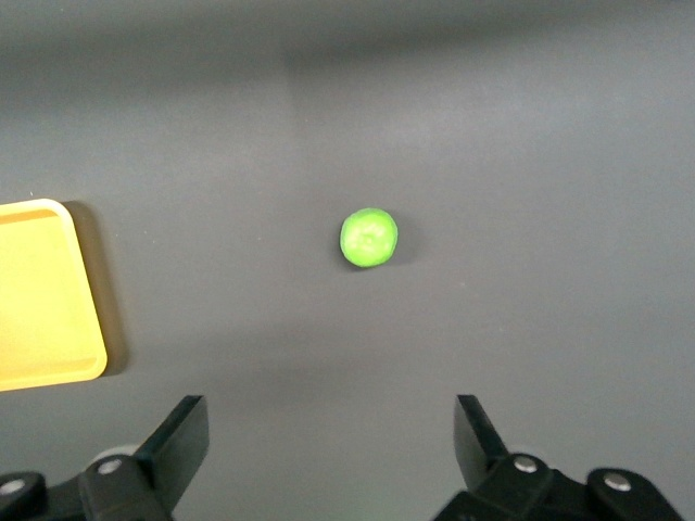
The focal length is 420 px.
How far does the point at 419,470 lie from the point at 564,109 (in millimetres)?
556

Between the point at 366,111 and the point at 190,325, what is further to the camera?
the point at 190,325

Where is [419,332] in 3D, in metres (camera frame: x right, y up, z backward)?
(0.100, -0.101, -0.604)

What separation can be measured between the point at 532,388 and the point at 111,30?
30.11 inches

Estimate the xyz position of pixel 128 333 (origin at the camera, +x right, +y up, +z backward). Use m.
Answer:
(-0.331, -0.107, -0.624)

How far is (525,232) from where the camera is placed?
0.574m

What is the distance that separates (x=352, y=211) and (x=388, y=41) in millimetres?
223

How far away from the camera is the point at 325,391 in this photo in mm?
625

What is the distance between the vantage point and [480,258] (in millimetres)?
583

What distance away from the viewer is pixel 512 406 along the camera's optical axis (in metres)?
0.616

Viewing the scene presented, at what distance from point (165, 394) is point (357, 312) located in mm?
322

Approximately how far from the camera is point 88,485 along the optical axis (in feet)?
0.329

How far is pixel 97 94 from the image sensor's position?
567 mm

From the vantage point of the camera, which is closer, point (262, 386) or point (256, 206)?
point (256, 206)

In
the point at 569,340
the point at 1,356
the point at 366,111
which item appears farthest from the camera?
the point at 1,356

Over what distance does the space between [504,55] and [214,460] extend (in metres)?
0.718

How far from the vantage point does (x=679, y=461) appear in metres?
0.619

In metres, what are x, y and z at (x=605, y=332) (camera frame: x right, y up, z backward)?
(0.362, -0.100, -0.592)

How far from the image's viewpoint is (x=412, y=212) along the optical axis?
1.891 ft

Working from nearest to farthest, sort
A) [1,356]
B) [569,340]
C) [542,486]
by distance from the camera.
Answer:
[542,486] < [569,340] < [1,356]

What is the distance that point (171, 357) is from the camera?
2.057 feet

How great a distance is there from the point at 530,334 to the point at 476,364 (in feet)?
0.287
